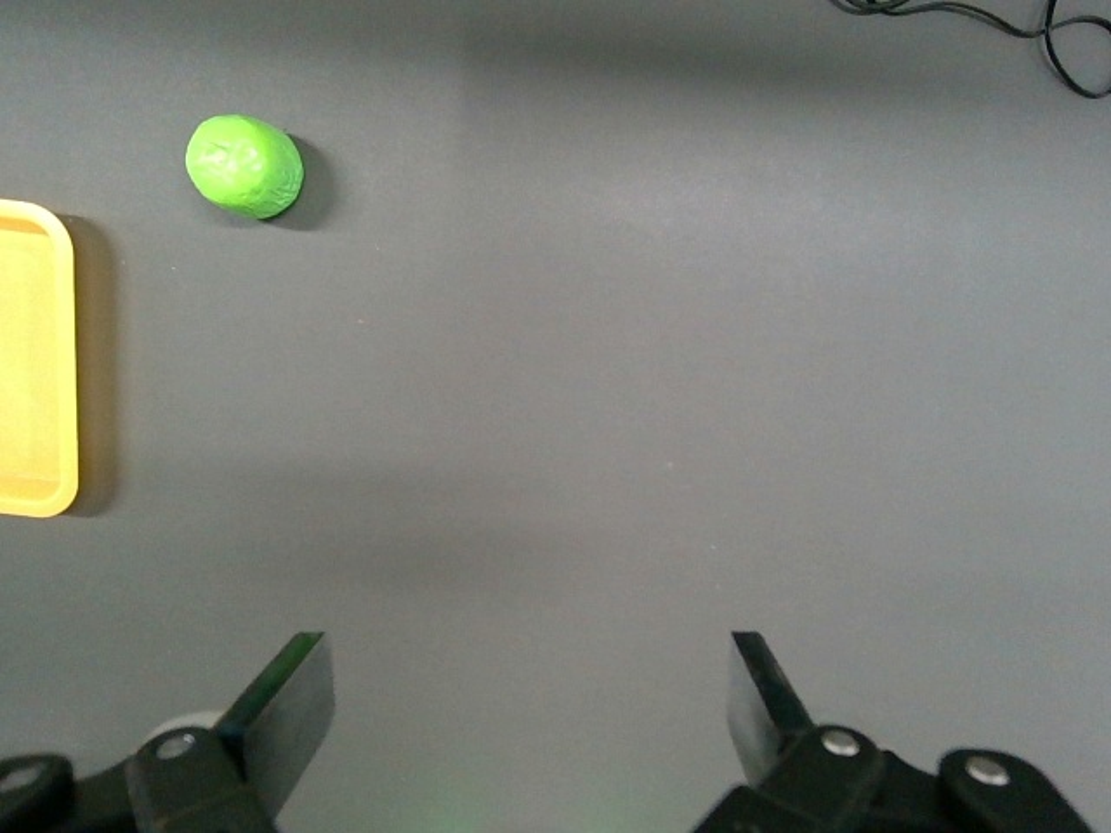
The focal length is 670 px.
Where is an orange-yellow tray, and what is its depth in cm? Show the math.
Pixel: (37, 250)
Opposite edges: (39, 207), (39, 516)
Size in pixels = 516 − 207 = 309 px
Actual size ≈ 26.0 cm
Depth = focal length × actual size / size in pixels = 670 × 26.0 / 309 = 56.4 cm
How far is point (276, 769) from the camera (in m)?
0.123
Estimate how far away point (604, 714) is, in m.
0.634
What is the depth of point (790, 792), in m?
0.091
